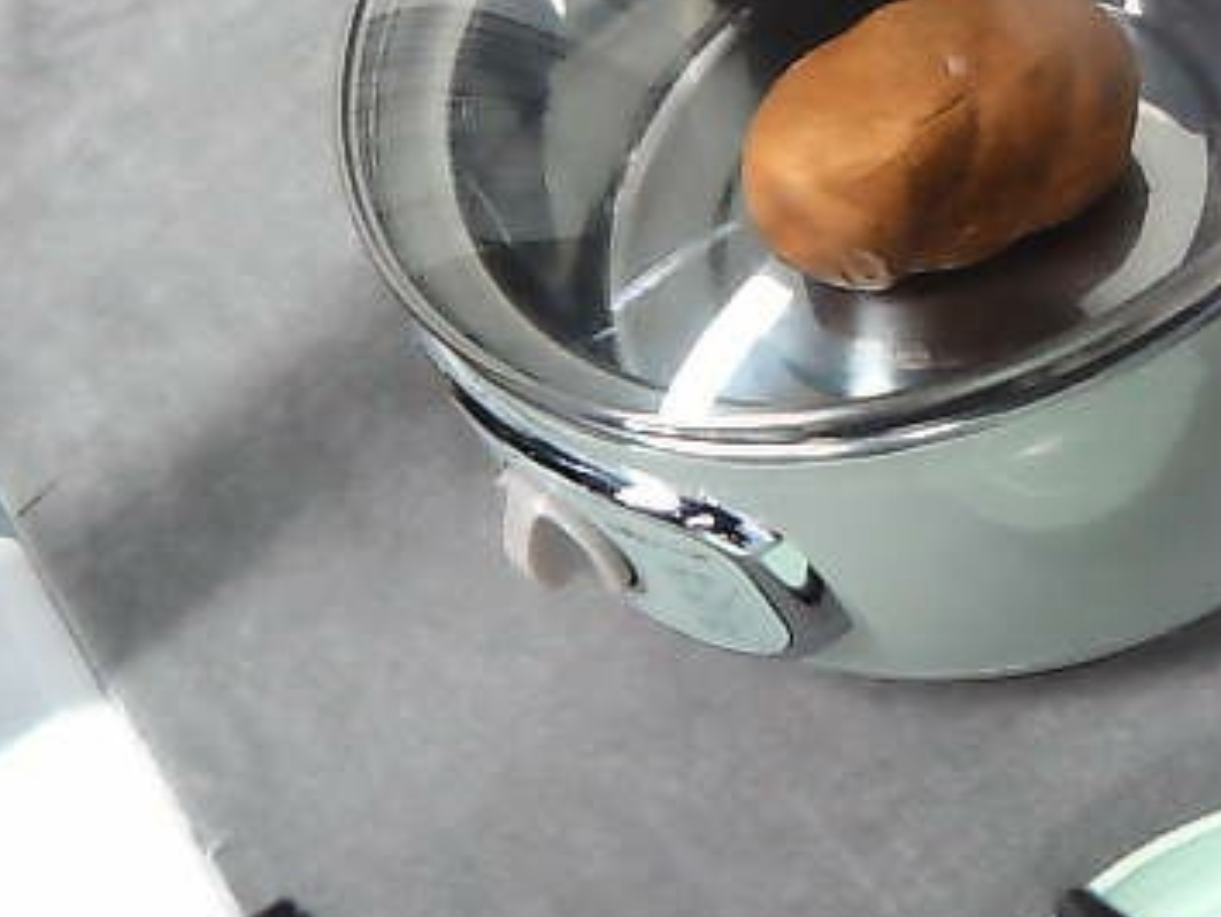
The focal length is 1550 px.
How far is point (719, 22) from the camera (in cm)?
44.0
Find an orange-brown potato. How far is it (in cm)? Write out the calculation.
Location: (943, 129)
Opposite edges: (754, 223), (1124, 38)
Size in the image = √((1124 - 754)² + (223 - 38)²) = 414 px
Actual size ≈ 9.3 cm
Distance from the camera = focal length · actual size / size in the image = 1550 · 9.3 / 414 = 34.8 cm
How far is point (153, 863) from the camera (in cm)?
46.9
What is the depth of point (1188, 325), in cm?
26.6
